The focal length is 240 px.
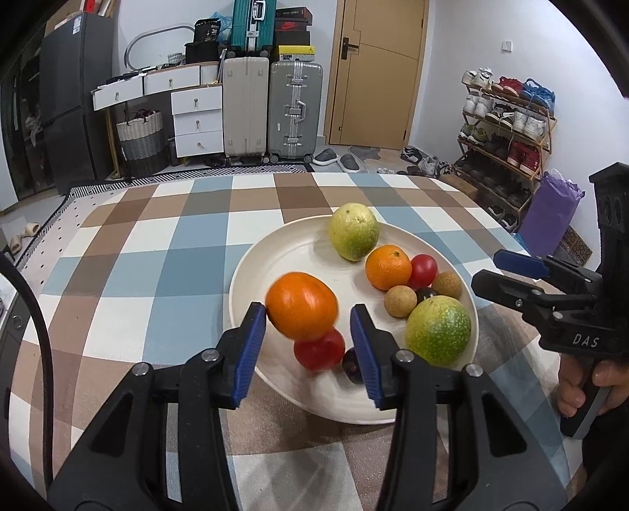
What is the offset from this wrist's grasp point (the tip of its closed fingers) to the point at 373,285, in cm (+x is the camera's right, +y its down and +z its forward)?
(5.6, -0.1, 7.0)

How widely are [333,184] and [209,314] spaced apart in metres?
0.28

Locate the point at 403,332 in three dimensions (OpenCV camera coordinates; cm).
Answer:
(7.5, 6.8, 17.1)

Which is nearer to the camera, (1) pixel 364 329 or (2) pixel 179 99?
(1) pixel 364 329

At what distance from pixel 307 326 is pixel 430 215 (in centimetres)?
30.1

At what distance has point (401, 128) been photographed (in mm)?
2161

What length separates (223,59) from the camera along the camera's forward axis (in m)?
1.13

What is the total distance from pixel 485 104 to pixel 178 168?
2157mm

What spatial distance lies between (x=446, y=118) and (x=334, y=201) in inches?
83.69

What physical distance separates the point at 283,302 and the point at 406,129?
8.607 ft

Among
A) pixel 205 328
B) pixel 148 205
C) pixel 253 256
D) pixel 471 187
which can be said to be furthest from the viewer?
pixel 471 187

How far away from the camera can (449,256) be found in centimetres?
25.7

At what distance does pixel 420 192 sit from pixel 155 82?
164.3cm

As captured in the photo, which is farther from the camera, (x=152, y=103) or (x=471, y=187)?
(x=152, y=103)

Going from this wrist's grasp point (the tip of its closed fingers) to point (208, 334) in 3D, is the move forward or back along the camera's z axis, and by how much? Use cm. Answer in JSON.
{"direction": "forward", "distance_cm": 3.0}

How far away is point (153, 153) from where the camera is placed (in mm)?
1356

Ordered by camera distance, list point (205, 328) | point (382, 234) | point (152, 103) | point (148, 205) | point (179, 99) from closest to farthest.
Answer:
point (205, 328) → point (382, 234) → point (148, 205) → point (179, 99) → point (152, 103)

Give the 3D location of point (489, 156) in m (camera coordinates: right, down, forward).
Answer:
(1.151, -0.566, 1.134)

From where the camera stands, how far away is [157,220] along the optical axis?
0.872 ft

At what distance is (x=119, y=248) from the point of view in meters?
0.22

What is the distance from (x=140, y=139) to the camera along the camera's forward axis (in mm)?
1224

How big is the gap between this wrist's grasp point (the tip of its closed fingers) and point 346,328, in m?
0.06

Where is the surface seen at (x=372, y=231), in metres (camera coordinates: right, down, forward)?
(0.058, -0.013, 0.208)

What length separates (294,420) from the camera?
4.72 inches

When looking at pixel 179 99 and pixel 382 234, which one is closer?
pixel 382 234

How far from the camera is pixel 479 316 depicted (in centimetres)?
18.8

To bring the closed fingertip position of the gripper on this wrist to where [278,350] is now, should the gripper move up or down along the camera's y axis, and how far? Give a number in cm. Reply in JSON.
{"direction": "down", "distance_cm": 3.7}
